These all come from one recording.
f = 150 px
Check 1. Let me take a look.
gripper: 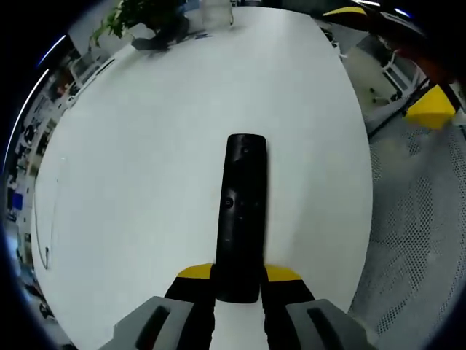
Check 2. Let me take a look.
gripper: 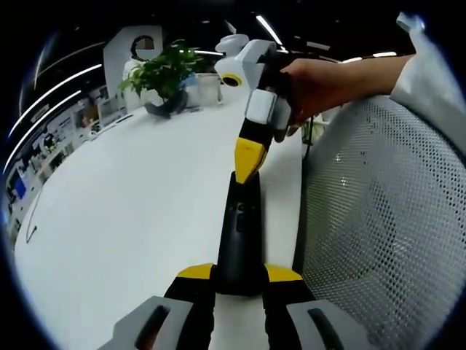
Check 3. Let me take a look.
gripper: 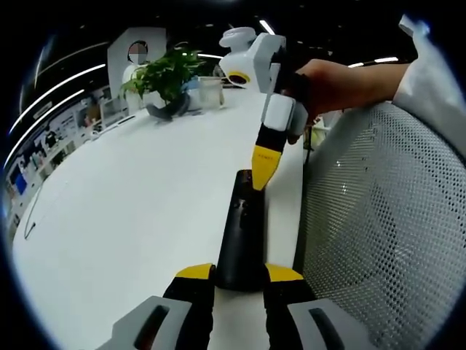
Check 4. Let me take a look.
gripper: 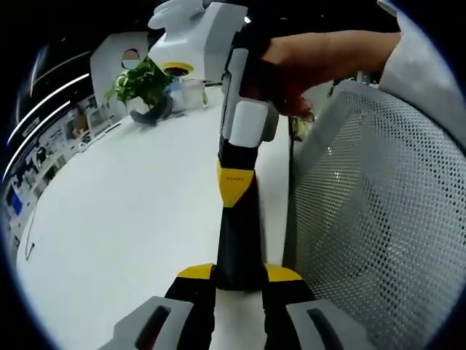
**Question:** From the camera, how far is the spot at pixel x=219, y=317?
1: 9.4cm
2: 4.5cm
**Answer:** 1: 9.4cm

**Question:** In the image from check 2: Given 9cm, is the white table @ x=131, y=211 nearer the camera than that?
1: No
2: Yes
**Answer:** 1: No

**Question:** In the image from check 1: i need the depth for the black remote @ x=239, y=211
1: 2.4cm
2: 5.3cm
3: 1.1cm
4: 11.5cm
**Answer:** 4: 11.5cm

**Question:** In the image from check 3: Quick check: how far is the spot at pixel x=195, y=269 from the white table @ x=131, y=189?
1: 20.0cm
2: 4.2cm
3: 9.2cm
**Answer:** 1: 20.0cm

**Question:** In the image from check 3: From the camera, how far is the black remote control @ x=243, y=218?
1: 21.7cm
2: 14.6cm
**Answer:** 2: 14.6cm

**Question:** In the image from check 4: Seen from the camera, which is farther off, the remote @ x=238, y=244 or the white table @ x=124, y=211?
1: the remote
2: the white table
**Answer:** 2: the white table

